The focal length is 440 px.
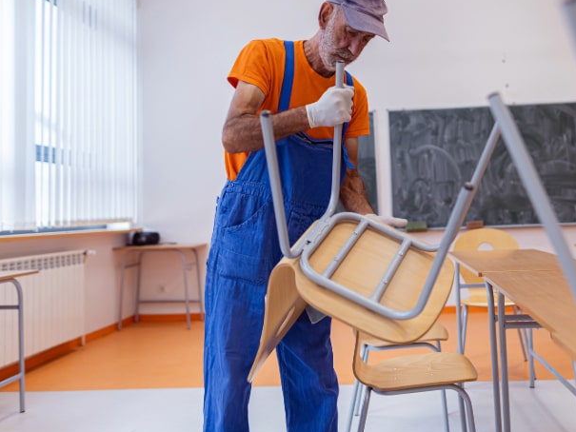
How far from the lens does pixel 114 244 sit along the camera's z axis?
4091 mm

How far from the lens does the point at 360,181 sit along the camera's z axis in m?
1.41

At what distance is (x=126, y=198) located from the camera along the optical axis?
4.18 metres

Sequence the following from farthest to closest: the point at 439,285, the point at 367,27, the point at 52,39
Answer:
1. the point at 52,39
2. the point at 367,27
3. the point at 439,285

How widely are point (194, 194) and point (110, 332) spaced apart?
4.53 ft

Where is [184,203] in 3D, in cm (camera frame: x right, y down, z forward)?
(-95, -12, 435)

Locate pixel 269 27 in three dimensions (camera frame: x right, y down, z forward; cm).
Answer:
(-15, -179, 427)

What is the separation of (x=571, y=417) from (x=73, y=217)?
11.1ft

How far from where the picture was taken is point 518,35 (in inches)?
152

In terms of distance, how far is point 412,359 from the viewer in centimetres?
138

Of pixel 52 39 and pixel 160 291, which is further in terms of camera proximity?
pixel 160 291

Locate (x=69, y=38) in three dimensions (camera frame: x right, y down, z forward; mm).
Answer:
(-1555, -1286, 3491)

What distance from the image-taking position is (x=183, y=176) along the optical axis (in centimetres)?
437

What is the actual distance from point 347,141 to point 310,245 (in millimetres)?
627

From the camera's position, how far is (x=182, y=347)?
11.0 ft

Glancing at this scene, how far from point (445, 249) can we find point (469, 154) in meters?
3.52

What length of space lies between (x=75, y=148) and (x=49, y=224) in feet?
2.00

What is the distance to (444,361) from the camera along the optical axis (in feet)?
4.28

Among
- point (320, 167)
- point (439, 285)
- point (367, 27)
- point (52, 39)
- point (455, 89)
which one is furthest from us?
point (455, 89)

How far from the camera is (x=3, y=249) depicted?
9.78 ft

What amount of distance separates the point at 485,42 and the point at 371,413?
3.49 metres

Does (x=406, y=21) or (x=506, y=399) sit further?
(x=406, y=21)

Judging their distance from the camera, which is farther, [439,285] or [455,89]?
[455,89]
